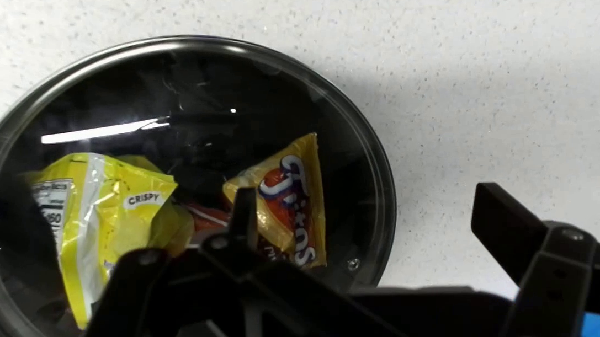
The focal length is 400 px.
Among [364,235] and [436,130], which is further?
[436,130]

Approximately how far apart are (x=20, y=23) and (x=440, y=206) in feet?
1.249

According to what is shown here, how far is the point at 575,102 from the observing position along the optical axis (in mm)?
417

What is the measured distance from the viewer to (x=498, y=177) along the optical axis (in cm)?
42.1

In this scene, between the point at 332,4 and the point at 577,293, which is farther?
the point at 332,4

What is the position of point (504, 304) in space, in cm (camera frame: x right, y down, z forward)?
(4.7, 3.1, 9.4)

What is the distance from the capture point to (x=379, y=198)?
0.306 meters

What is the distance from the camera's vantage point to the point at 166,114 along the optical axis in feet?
0.964

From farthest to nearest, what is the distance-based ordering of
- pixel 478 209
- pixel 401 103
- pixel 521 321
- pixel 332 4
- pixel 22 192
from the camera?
pixel 401 103 → pixel 332 4 → pixel 22 192 → pixel 478 209 → pixel 521 321

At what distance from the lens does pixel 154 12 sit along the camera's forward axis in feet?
0.911

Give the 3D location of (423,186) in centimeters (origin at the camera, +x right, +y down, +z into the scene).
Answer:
(11.9, 1.8, 39.7)

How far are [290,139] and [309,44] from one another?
0.077m

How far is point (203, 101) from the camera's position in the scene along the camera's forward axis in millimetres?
298

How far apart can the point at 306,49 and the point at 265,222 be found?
14.4 centimetres

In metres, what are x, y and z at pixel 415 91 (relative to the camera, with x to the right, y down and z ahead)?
(0.102, -0.068, 0.360)

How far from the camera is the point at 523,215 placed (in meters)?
0.132

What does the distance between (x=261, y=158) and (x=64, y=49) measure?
15.6 centimetres

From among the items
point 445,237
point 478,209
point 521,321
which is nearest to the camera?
point 521,321

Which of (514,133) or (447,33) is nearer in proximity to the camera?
(447,33)

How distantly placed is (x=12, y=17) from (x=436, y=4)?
313 millimetres

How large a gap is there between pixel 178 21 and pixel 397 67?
0.182 meters

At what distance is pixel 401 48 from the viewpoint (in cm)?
34.3

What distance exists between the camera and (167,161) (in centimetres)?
30.2
